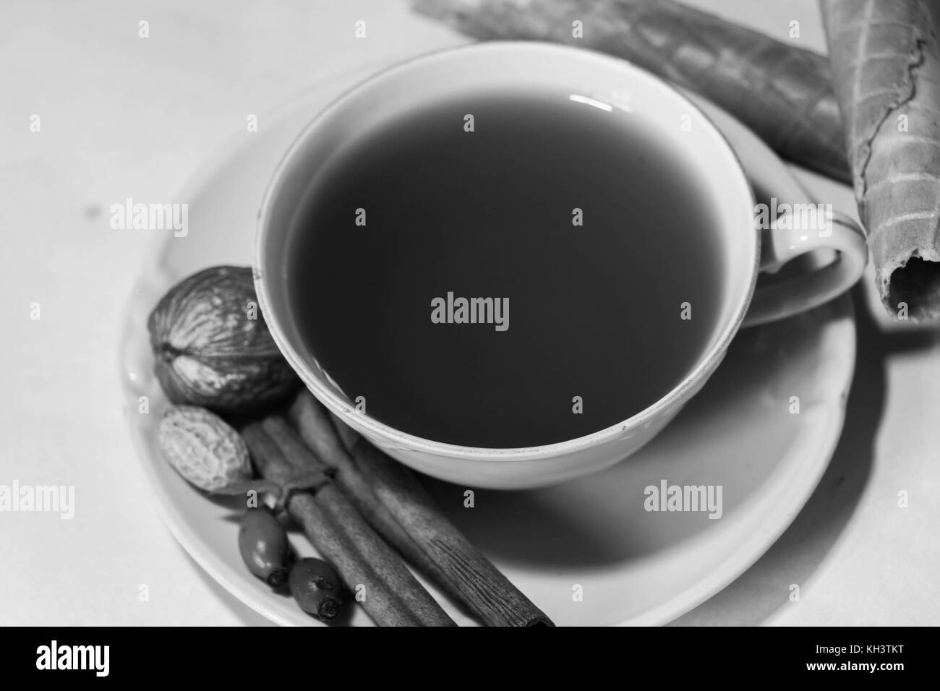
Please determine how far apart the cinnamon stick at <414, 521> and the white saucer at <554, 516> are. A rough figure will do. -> The vector from the cinnamon stick at <414, 521> to the white saucer at <554, 516> has a length of 1 in.
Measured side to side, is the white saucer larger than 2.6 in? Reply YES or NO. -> YES
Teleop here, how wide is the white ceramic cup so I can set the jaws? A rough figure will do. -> The white ceramic cup measures 3 in across.
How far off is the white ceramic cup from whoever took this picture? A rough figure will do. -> The white ceramic cup is at a depth of 13 in.
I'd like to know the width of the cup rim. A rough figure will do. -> A gripper closing on the cup rim needs an opening of about 4 in.
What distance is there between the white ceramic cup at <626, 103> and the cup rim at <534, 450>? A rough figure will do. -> The distance separating the white ceramic cup at <626, 103> and the cup rim at <534, 450> is roughly 4 in.
